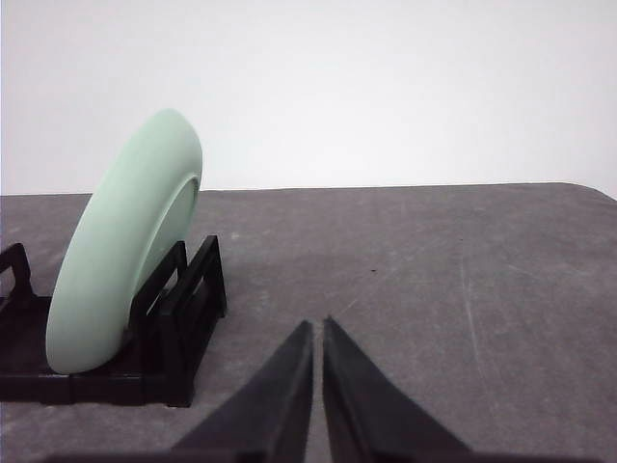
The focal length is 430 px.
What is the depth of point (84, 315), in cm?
24.1
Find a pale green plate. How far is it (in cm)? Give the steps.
Position in the image: (138, 212)
Endpoints: (50, 365), (191, 126)
Size in pixels = √((191 − 50)² + (365 − 126)²) = 277 px
Actual size ≈ 17.4 cm
Depth = focal length × actual size ÷ size in pixels = 430 × 17.4 ÷ 277 = 27.0 cm
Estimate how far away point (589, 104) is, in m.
0.679
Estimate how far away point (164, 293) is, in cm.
34.8
